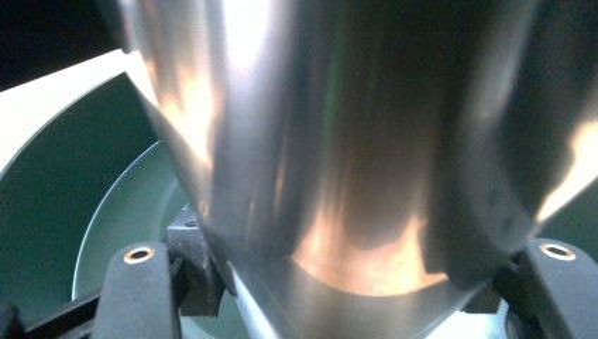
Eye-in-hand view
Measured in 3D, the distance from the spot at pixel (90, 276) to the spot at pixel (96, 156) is 7.5 cm.
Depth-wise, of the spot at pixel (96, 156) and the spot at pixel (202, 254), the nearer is the spot at pixel (202, 254).
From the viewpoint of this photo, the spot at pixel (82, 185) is 18.9 cm away.
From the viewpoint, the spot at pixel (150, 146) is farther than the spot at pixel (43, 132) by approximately 7.9 cm.
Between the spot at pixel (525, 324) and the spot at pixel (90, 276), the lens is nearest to the spot at pixel (525, 324).
